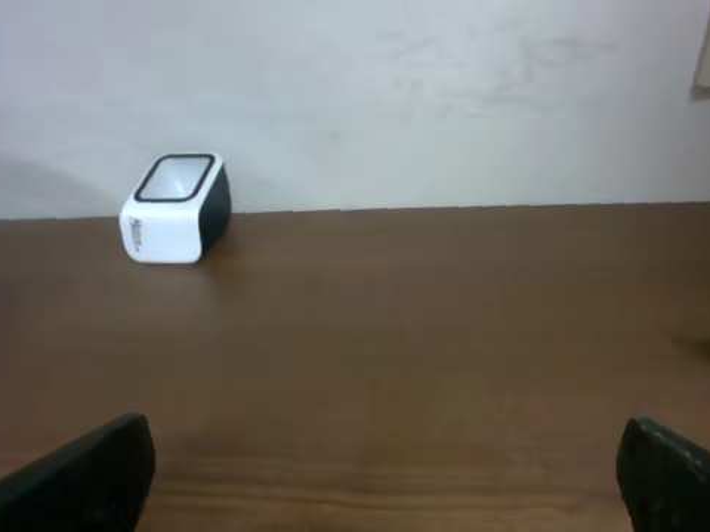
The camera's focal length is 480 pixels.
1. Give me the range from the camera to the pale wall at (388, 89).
56.5 centimeters
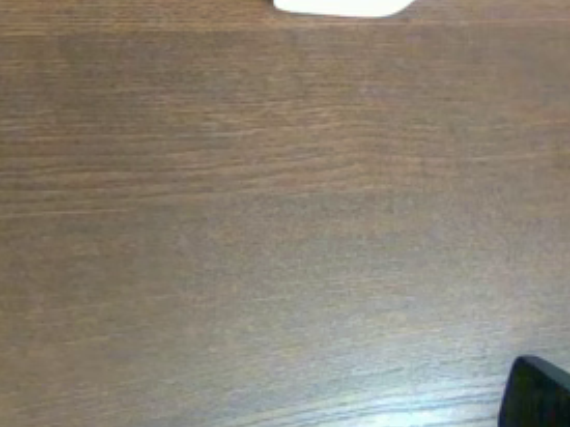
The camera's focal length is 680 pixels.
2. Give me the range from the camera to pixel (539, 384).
9.6 centimeters
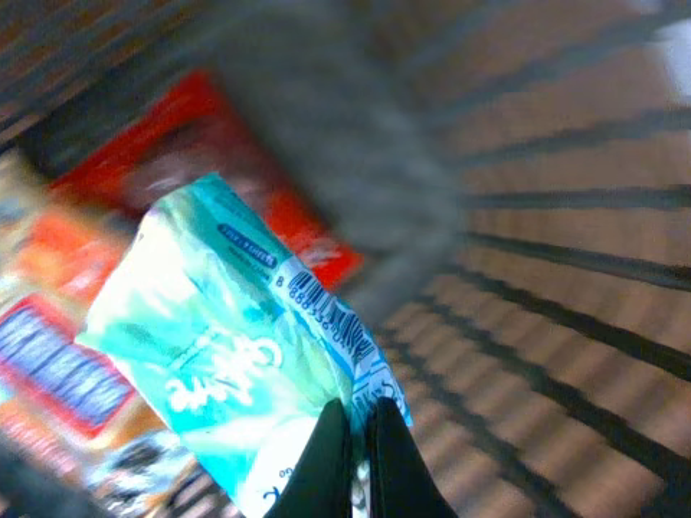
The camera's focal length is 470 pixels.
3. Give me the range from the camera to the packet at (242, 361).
10.7 centimeters
